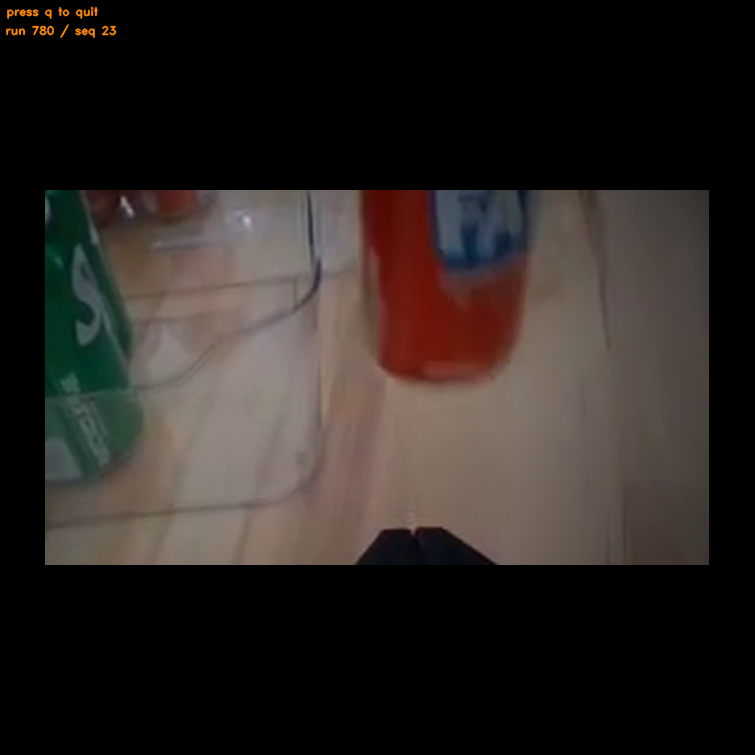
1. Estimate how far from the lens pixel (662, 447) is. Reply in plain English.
35.9 centimetres from the camera.
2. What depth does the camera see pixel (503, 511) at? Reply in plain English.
Roughly 33.5 centimetres from the viewpoint.
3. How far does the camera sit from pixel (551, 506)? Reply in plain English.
About 33.6 centimetres.
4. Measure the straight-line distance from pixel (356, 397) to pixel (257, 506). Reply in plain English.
8.2 centimetres
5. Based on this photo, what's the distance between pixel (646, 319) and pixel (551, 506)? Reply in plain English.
Straight line: 14.4 centimetres.
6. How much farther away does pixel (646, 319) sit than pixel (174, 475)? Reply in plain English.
The gap is 8.8 centimetres.
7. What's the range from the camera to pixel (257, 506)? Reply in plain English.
Around 34.5 centimetres.
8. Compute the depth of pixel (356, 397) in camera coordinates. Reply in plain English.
Looks like 39.4 centimetres.
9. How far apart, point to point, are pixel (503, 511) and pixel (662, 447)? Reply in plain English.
Roughly 8.4 centimetres in a straight line.
